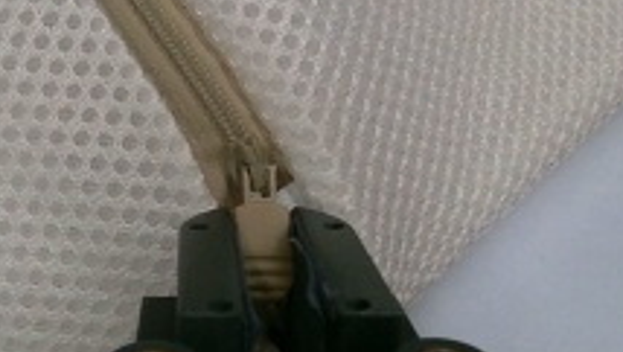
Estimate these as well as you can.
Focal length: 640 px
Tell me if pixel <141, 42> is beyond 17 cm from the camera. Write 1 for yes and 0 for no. 0
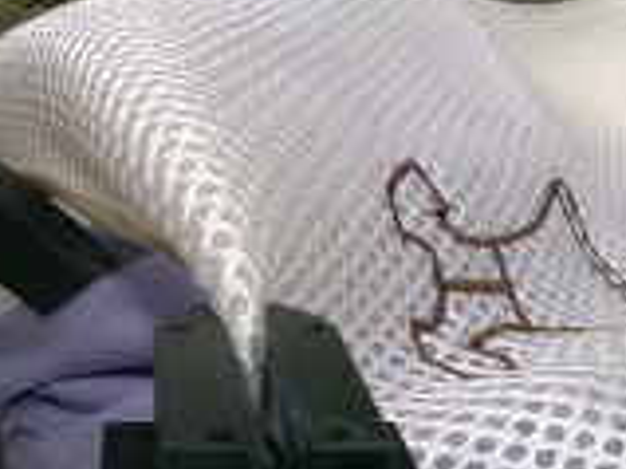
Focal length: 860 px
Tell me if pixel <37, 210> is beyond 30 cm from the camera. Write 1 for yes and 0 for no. 0
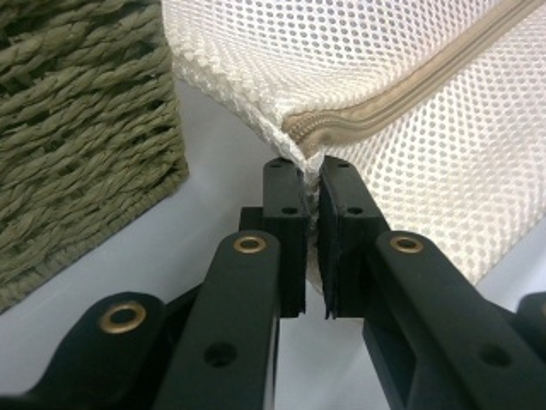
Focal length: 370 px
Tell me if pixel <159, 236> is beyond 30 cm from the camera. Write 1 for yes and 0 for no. 0
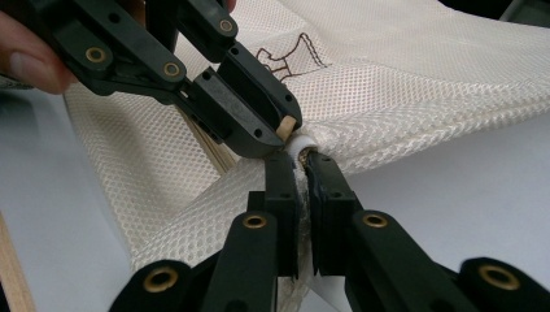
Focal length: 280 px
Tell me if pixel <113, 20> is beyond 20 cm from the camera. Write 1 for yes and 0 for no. 0
